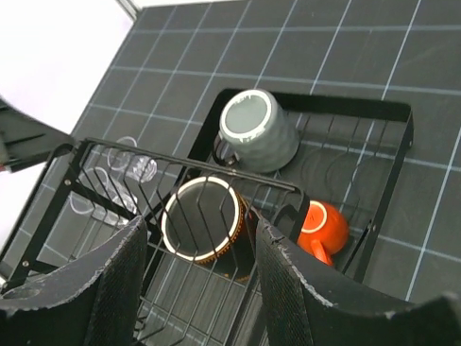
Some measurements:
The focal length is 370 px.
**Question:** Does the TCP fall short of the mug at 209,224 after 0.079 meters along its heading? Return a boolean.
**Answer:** True

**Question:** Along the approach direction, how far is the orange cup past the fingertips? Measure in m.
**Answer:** 0.141 meters.

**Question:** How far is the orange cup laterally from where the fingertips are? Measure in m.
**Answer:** 0.133 meters right.

